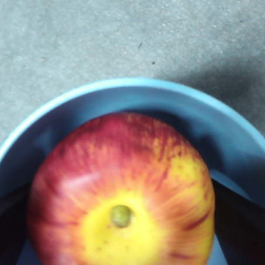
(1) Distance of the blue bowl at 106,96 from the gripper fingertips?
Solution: 45 mm
